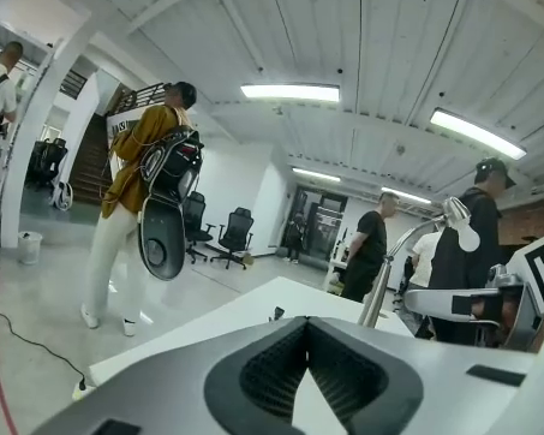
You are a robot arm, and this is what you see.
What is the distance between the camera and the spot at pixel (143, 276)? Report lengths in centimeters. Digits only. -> 194
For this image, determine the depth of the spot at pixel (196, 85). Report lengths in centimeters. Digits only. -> 276
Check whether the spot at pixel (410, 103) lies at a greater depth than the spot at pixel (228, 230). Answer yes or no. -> no
